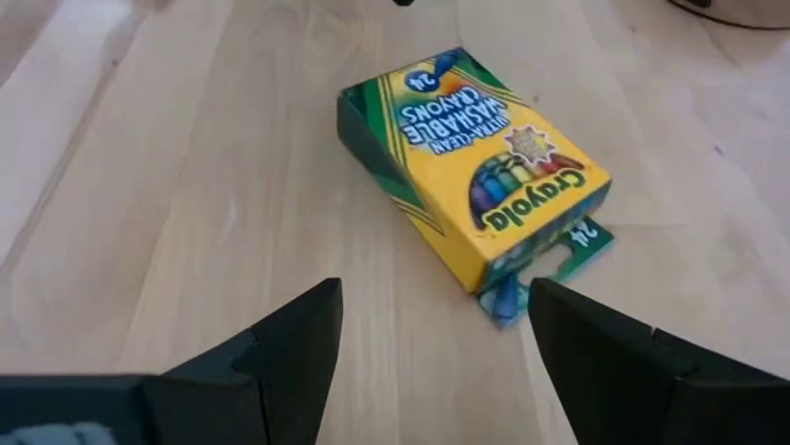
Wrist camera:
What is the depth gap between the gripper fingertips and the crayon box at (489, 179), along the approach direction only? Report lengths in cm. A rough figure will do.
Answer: 5 centimetres
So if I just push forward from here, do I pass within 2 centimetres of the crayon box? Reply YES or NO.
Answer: NO
